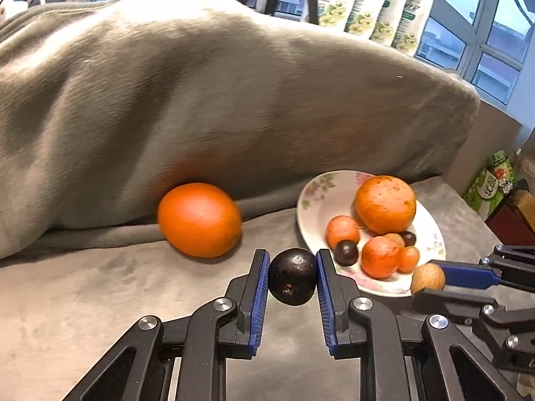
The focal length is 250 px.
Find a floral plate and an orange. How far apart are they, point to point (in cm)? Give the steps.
Floral plate: at (328, 196), depth ≈ 29.0 cm
Orange: at (199, 218), depth ≈ 18.6 cm
Difference across the image ≈ 11.6 cm
Depth difference = 29.0 - 18.6 = 10.4 cm
Distance = sqrt(difference across the image^2 + depth difference^2) = sqrt(11.6^2 + 10.4^2) = 15.6 cm
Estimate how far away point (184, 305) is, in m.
0.175
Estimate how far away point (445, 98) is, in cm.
29.5
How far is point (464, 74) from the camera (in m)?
1.434
